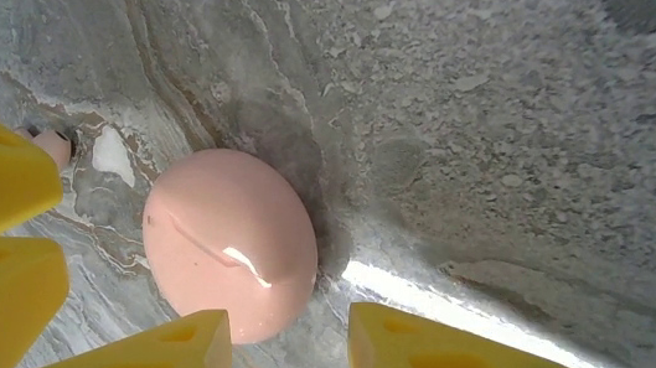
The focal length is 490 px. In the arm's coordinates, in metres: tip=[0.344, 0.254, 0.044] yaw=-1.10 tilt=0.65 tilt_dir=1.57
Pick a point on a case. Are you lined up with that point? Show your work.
Case: pixel (233, 243)
Going straight down, the gripper lands at: (354, 273)
Gap right in the image ≈ -0.019 m
Gap up in the image ≈ 0.012 m
Image right, in the arm's axes = (cos(yaw), sin(yaw)) = (cos(-1.10), sin(-1.10)) = (0.454, -0.891)
Image up, in the arm's axes = (-sin(yaw), cos(yaw)) = (0.891, 0.454)
Move = gap right * image right + gap up * image up = -0.019 * (0.454, -0.891) + 0.012 * (0.891, 0.454) = (0.002, 0.022) m
Target = tip + move = (0.344, 0.254) + (0.002, 0.022) = (0.346, 0.276) m
Distance to move = sqrt(0.002^2 + 0.022^2) = 0.022 m
Lined up (within 0.02 m)? 0.022 >= 0.02, so no
